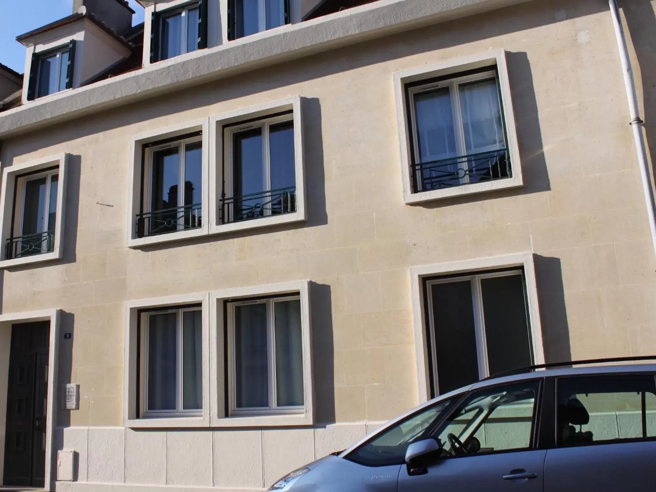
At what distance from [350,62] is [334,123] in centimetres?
98

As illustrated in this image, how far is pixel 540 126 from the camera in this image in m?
7.74

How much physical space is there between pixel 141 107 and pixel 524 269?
6852 mm

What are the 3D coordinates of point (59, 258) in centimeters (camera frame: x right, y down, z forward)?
(-458, 22, 1014)

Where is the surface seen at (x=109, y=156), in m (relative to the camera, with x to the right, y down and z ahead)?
(-3.78, -1.54, 10.28)

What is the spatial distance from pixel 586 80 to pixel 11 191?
9952 mm

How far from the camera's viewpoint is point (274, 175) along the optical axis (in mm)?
9319

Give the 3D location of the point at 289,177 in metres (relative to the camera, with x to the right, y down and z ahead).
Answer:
(-0.59, -1.06, 9.19)

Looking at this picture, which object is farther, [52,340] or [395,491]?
[52,340]

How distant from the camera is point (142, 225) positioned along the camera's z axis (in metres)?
9.86

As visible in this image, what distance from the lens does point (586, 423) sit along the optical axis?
158 inches

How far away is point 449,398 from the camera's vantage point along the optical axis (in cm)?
442

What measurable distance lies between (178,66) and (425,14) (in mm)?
4082

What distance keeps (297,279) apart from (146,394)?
3170 mm

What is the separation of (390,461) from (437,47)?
6.15 meters

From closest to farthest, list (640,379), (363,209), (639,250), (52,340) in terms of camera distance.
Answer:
(640,379) < (639,250) < (363,209) < (52,340)

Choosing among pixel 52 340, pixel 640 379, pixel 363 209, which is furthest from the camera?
pixel 52 340

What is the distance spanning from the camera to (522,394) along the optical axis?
168 inches

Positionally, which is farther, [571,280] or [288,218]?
[288,218]

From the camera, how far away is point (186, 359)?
9300 mm

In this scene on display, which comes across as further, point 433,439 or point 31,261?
point 31,261

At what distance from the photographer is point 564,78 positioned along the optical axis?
7.77 metres

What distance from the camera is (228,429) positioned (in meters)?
8.42
